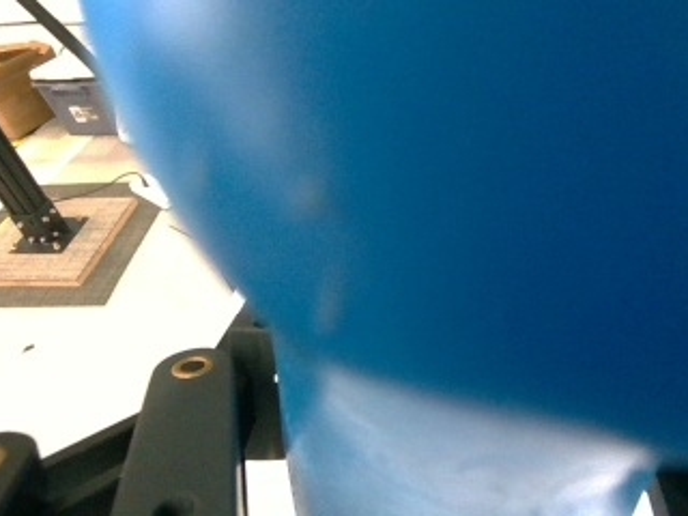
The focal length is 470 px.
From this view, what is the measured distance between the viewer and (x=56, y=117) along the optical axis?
215.9cm

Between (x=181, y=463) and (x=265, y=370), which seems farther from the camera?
(x=265, y=370)

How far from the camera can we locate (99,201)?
70.14 inches

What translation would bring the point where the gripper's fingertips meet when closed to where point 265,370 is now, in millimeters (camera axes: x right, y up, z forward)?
(-32, -15, -22)

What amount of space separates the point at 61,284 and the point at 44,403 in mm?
423

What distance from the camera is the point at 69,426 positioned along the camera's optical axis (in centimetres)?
110.6

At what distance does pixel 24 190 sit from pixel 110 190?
379mm

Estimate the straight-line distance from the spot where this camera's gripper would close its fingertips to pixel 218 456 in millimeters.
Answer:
63

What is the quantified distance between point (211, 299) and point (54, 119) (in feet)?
5.359

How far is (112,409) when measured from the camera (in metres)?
1.130

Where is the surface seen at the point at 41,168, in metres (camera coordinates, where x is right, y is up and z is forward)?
(-1.233, 0.366, 1.996)

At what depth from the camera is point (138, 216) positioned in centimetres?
170.0

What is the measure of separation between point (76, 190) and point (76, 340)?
794 millimetres

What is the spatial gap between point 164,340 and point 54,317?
359 mm

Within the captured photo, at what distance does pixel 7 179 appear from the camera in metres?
1.424

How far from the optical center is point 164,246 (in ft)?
5.129

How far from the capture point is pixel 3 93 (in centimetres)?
213.3

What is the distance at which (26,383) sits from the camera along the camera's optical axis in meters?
1.208

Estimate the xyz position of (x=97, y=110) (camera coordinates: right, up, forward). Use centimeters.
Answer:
(-107.6, 64.8, 212.2)

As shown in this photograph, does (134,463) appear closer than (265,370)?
Yes

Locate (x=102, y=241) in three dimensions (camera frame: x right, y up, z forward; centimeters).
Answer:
(-79.4, 5.3, 159.7)

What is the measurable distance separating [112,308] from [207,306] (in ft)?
0.912
